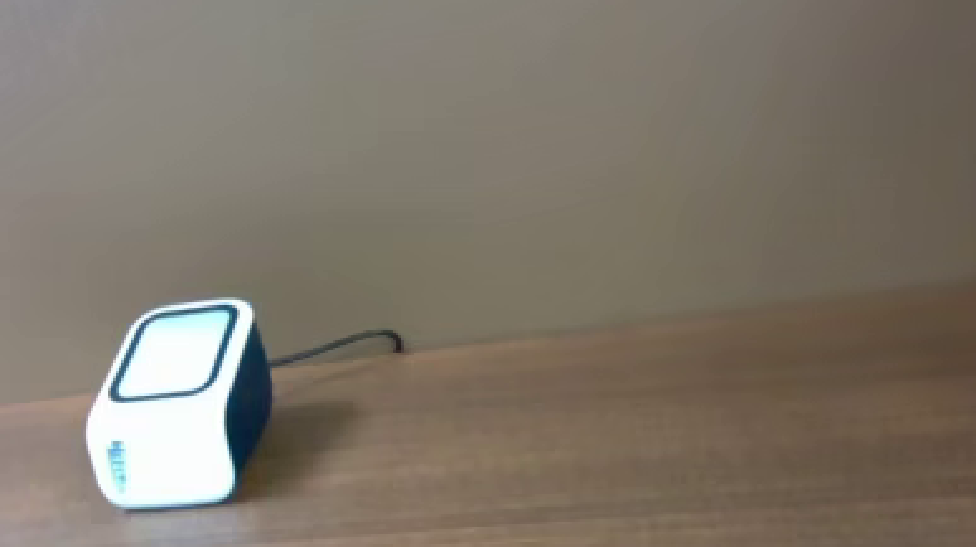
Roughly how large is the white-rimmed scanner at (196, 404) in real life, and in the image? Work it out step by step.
Actual size ≈ 10.6 cm
Endpoints: (94, 404), (271, 404)
Apparent size = 271 - 94 = 177 px
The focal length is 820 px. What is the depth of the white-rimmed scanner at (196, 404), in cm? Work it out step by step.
Distance from the camera = focal length × actual size / apparent size = 820 × 10.6 / 177 = 49.1 cm
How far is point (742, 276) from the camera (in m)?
0.603
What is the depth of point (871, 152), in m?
0.558
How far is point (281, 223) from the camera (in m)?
0.610
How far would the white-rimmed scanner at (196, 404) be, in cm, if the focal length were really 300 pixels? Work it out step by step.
Distance from the camera = focal length × actual size / apparent size = 300 × 10.6 / 177 = 18.0 cm
